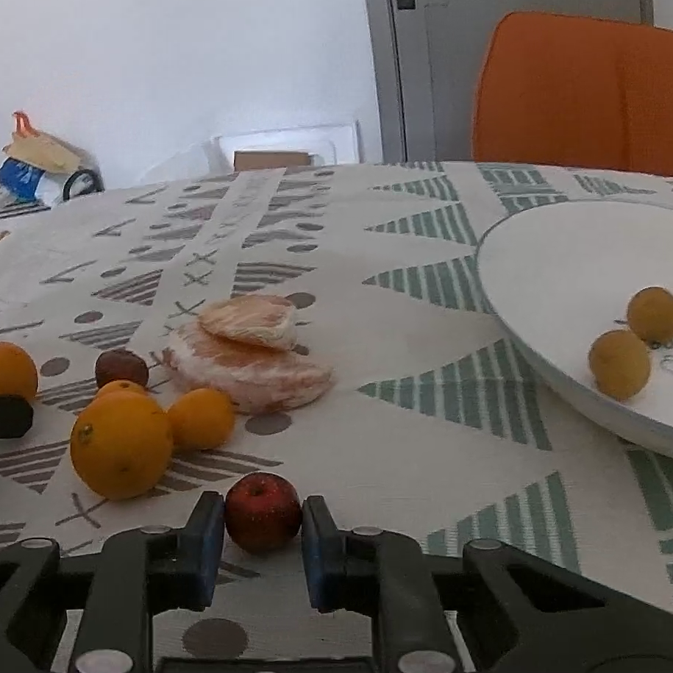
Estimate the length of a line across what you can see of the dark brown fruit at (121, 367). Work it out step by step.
Actual size ~ 2.4 cm
Endpoints: (95, 368), (148, 367)
Size in pixels = sqrt((148 - 95)**2 + (368 - 367)**2) = 53 px
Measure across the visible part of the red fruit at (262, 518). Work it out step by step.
Actual size ~ 2.0 cm
Endpoints: (262, 473), (262, 552)
Size in pixels = 552 - 473 = 79 px
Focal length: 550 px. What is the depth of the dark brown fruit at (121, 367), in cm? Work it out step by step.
Depth = focal length * actual size / size in pixels = 550 * 2.4 / 53 = 24.9 cm
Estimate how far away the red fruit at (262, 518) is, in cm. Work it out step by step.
Depth = focal length * actual size / size in pixels = 550 * 2.0 / 79 = 13.9 cm
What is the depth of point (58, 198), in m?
1.663
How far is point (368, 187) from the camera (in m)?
0.425
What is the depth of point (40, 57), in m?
1.593
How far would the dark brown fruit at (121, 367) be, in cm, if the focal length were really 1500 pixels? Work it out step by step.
Depth = focal length * actual size / size in pixels = 1500 * 2.4 / 53 = 67.9 cm
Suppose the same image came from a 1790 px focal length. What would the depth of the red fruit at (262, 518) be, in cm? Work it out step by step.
Depth = focal length * actual size / size in pixels = 1790 * 2.0 / 79 = 45.3 cm
